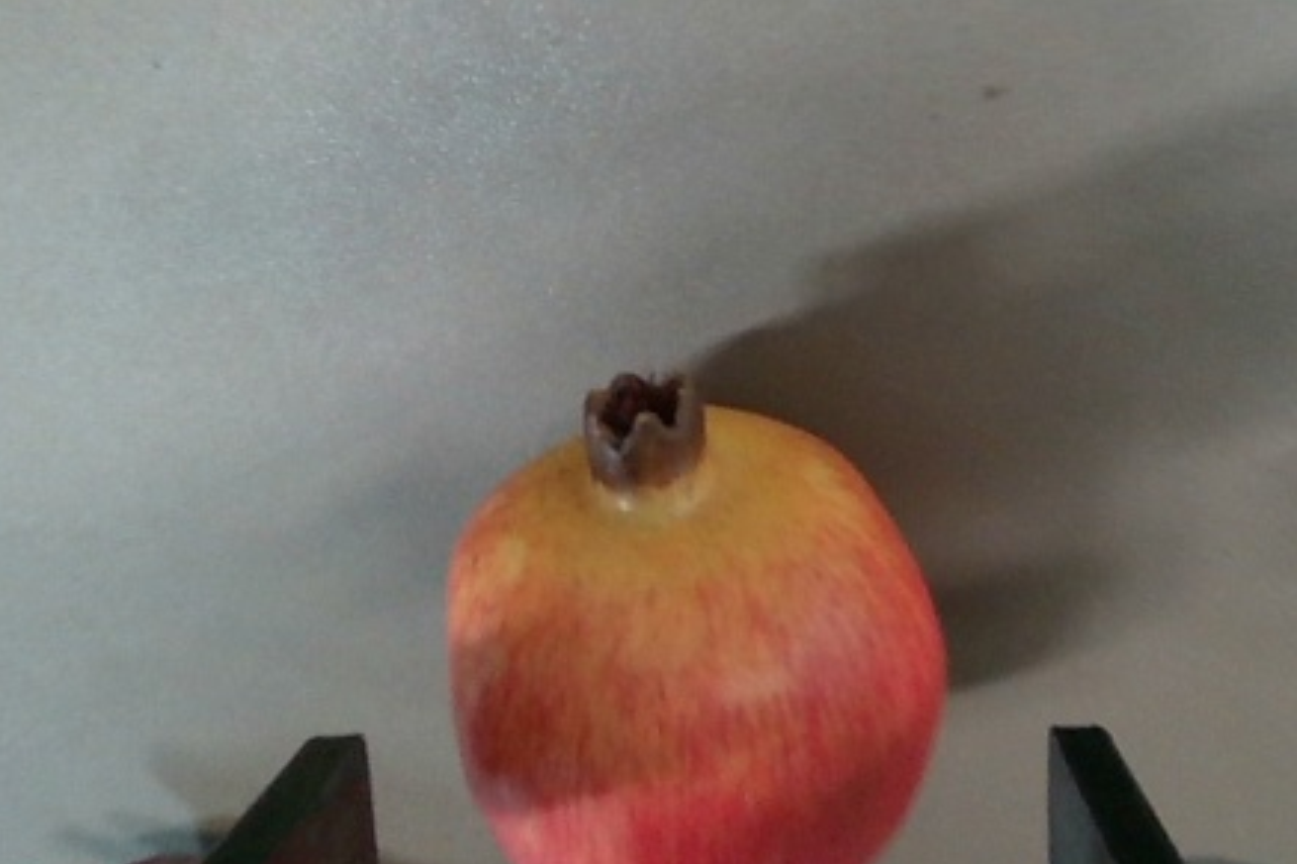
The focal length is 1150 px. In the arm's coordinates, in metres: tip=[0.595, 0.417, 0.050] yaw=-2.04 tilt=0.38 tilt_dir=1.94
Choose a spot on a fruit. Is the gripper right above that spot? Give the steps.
Fruit: at (690, 669)
Spot straight below the gripper: (712, 752)
Gap right in the image ≈ 0.002 m
Gap up in the image ≈ 0.027 m
Image right, in the arm's axes = (cos(yaw), sin(yaw)) = (cos(-2.04), sin(-2.04)) = (-0.452, -0.892)
Image up, in the arm's axes = (-sin(yaw), cos(yaw)) = (0.892, -0.452)
Move = gap right × image right + gap up × image up = 0.002 × (-0.452, -0.892) + 0.027 × (0.892, -0.452) = (0.023, -0.014) m
Target = tip + move = (0.595, 0.417) + (0.023, -0.014) = (0.618, 0.403) m
Distance to move = √(0.023² + (-0.014)²) = 0.027 m
Lined up (within 0.02 m)? 0.027 ≥ 0.02, so no
